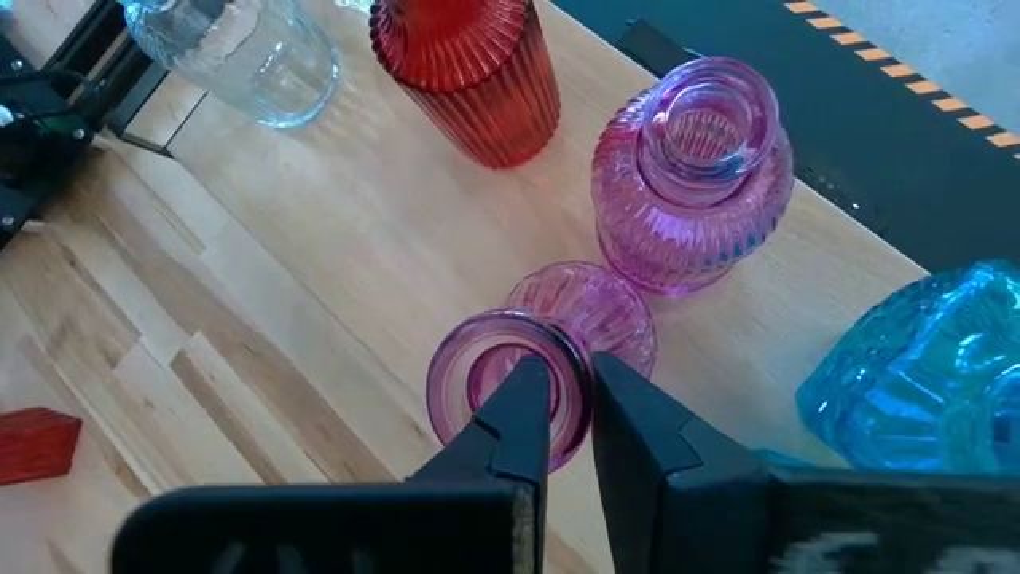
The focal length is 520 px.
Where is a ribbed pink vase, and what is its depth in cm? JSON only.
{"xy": [692, 166], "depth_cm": 14.1}
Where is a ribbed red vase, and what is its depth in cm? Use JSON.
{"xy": [462, 53], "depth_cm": 16.8}
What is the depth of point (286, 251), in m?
0.280
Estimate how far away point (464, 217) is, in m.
0.262
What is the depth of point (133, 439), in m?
0.457
